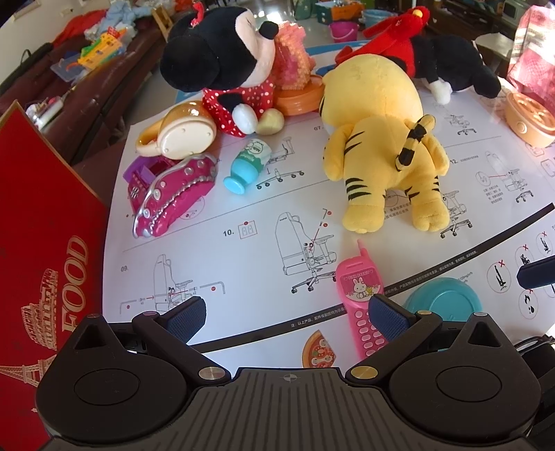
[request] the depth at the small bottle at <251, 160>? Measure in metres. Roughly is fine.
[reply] 0.26
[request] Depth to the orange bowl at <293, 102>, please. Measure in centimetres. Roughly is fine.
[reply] 29
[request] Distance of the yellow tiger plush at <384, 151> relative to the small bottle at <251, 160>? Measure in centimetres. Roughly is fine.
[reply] 13
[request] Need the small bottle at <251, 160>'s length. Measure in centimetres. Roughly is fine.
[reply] 6
